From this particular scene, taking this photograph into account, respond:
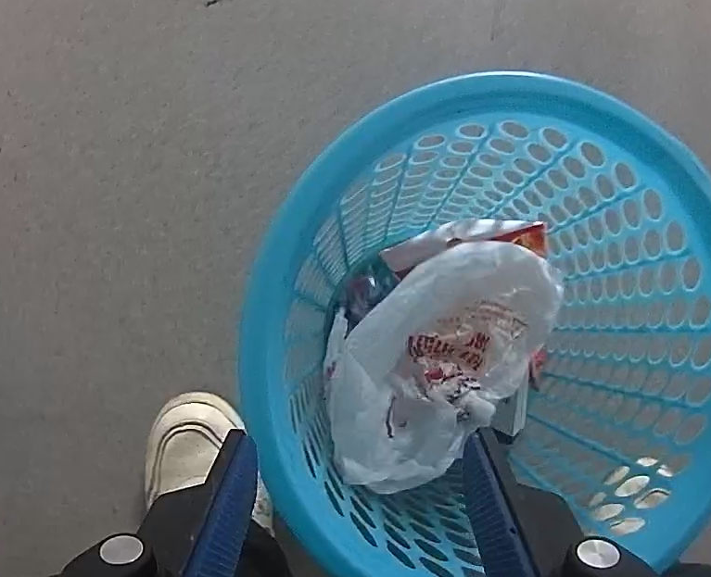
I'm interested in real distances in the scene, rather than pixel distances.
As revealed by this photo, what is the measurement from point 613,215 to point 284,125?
29.4 cm

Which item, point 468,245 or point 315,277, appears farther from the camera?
point 468,245

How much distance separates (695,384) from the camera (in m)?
0.289

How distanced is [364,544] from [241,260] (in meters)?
0.291

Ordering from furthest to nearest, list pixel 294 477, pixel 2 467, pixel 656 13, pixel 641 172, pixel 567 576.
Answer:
pixel 656 13 → pixel 2 467 → pixel 641 172 → pixel 294 477 → pixel 567 576

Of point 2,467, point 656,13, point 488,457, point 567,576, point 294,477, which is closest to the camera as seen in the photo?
point 567,576

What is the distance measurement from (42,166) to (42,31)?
0.488ft

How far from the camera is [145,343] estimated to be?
1.541 ft

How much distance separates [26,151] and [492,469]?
52.5 centimetres

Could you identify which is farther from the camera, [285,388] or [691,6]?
[691,6]

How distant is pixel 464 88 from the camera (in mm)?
246

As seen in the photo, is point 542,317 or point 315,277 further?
point 542,317

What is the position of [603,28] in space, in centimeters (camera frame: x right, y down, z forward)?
(26.5, -28.1, 52.4)

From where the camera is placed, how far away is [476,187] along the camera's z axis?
371 millimetres

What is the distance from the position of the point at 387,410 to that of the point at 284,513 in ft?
0.389

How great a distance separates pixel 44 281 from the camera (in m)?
0.464

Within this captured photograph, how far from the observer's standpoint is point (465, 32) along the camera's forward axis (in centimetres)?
51.0

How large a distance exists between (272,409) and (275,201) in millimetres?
285

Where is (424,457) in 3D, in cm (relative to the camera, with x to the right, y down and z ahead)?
(4.3, 10.5, 34.4)

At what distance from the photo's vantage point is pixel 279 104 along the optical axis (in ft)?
1.609

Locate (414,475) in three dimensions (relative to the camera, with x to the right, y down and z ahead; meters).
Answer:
(0.037, 0.117, 0.341)

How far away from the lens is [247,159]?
1.593ft

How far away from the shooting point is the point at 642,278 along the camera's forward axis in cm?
33.1
